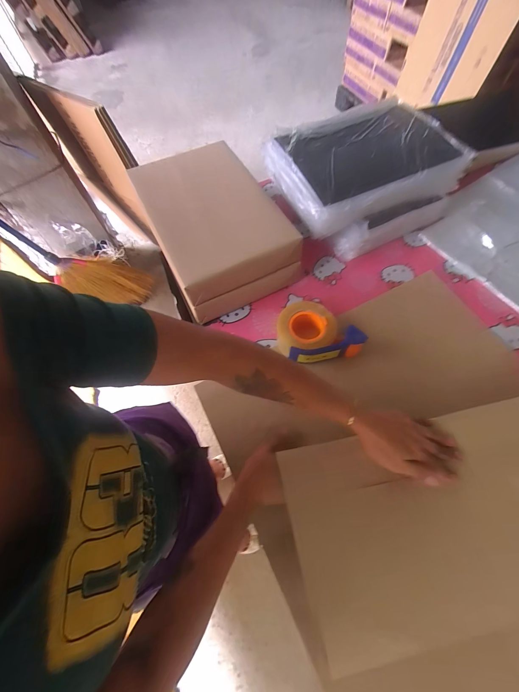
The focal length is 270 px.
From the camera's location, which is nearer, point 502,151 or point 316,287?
point 316,287

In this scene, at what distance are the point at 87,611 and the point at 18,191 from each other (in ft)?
5.297

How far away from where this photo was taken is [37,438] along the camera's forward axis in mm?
195

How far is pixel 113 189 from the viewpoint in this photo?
1.428 m

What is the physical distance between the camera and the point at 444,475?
412 millimetres

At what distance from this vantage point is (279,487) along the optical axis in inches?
18.00

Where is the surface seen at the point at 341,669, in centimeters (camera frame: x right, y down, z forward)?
(10.6, 41.9, 35.5)

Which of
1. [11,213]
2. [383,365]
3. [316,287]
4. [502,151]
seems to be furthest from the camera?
[11,213]

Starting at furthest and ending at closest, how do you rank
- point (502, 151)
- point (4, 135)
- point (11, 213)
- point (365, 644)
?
point (11, 213) → point (4, 135) → point (502, 151) → point (365, 644)

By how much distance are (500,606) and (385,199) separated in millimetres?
753

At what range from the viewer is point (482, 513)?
451 millimetres

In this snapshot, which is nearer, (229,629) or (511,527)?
(511,527)

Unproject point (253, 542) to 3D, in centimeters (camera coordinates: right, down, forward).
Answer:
(-2.6, 84.4, 117.2)

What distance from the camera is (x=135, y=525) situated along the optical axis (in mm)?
263

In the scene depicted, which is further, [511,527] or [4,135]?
[4,135]

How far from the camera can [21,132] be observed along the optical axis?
3.423 feet

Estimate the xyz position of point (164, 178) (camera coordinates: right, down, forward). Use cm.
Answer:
(-25.4, -44.8, 73.1)

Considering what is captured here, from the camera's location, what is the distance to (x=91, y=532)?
21.6 cm

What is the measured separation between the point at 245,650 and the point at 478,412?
129.6 cm

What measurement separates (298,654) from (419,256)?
1469 millimetres

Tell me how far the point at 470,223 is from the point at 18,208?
1.760 metres

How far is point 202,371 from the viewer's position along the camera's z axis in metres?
0.342

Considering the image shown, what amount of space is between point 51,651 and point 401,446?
0.404 meters
